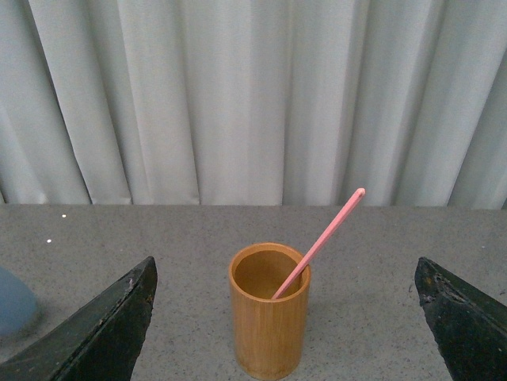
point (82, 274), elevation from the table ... 0.0 cm
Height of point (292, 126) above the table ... 15.3 cm
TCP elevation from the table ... 28.0 cm
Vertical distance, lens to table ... 35.1 cm
